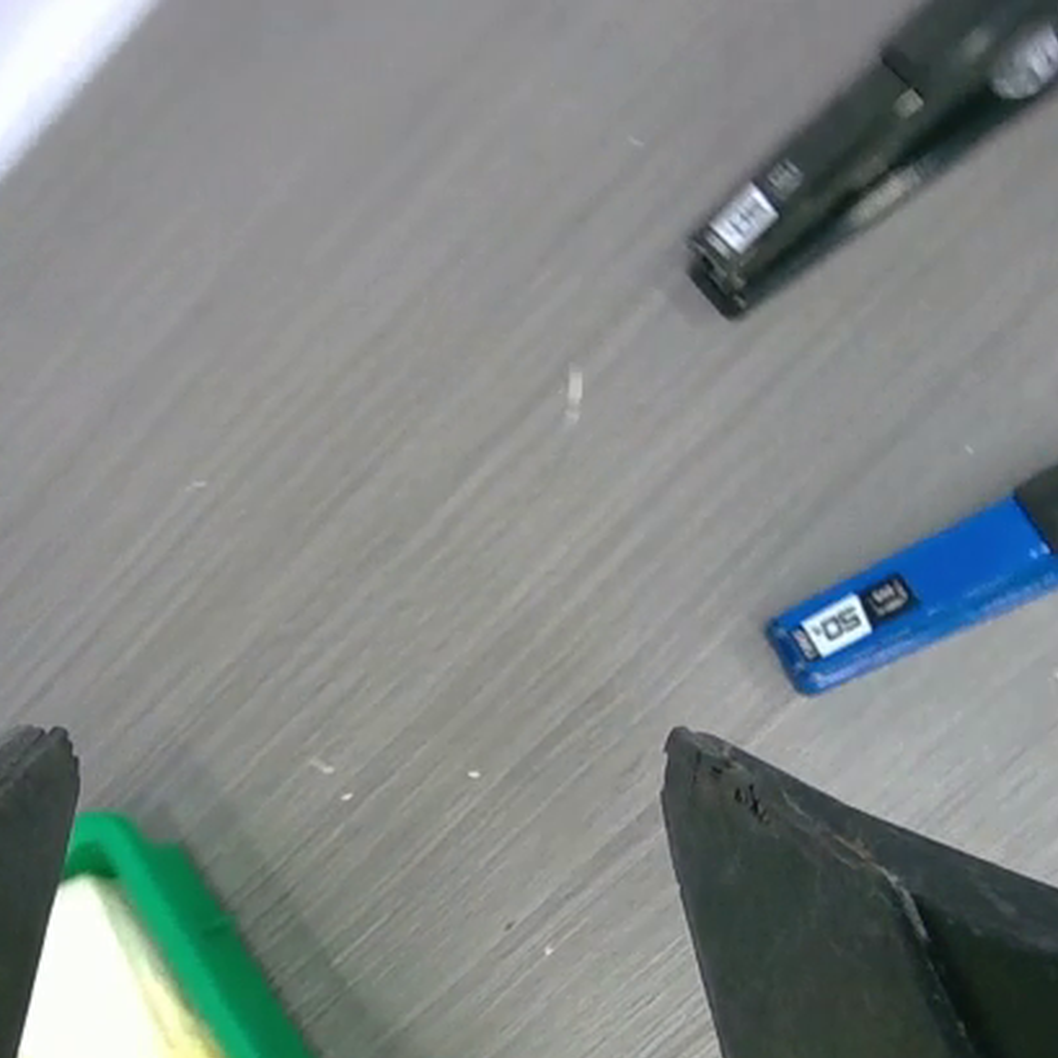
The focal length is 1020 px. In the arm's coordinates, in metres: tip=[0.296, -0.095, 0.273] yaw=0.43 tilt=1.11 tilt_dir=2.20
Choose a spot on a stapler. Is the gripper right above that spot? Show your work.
Stapler: at (968, 65)
Going straight down, the gripper lands at: (619, 795)
Gap right in the image ≈ 0.134 m
Gap up in the image ≈ 0.232 m
Image right, in the arm's axes = (cos(yaw), sin(yaw)) = (cos(0.43), sin(0.43)) = (0.909, 0.417)
Image up, in the arm's axes = (-sin(yaw), cos(yaw)) = (-0.417, 0.909)
Move = gap right × image right + gap up × image up = 0.134 × (0.909, 0.417) + 0.232 × (-0.417, 0.909) = (0.025, 0.267) m
Target = tip + move = (0.296, -0.095) + (0.025, 0.267) = (0.321, 0.172) m
Distance to move = √(0.025² + 0.267²) = 0.268 m
Lined up (within 0.02 m)? 0.268 ≥ 0.02, so no
